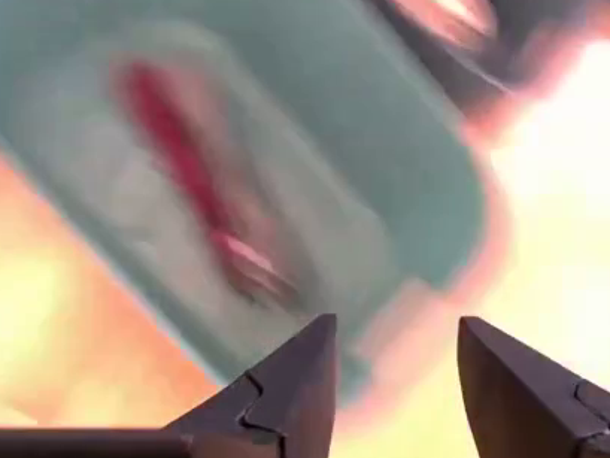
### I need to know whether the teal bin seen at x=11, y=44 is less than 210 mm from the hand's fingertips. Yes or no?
no

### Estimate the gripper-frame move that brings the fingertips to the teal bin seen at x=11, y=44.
left: 194 mm / up: 73 mm / forward: 183 mm

